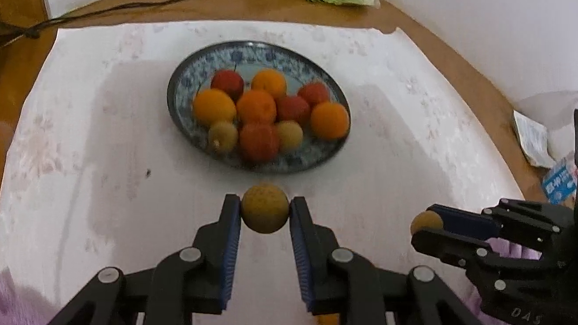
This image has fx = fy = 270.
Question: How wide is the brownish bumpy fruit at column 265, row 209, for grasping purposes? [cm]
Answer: 2.1 centimeters

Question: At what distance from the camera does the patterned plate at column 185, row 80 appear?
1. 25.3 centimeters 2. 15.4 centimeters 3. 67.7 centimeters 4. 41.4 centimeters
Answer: 1. 25.3 centimeters

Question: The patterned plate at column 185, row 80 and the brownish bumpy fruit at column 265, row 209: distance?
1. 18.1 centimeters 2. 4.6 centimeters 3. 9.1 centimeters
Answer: 1. 18.1 centimeters

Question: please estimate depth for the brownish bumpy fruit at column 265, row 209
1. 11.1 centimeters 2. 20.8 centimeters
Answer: 1. 11.1 centimeters

